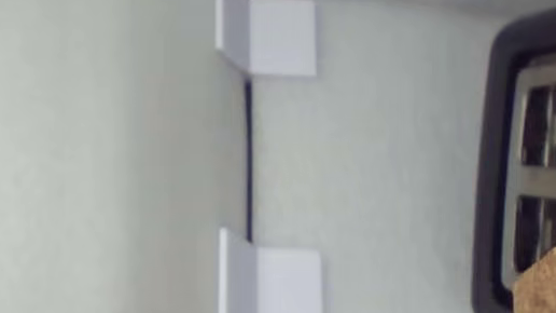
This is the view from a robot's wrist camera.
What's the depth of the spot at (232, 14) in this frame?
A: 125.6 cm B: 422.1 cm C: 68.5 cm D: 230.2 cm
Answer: C
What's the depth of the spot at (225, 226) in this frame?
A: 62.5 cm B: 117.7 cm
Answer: A
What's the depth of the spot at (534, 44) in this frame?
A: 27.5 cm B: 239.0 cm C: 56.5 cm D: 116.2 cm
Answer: C
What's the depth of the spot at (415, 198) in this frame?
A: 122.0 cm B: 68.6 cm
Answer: B
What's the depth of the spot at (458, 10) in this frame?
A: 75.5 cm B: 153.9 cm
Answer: A
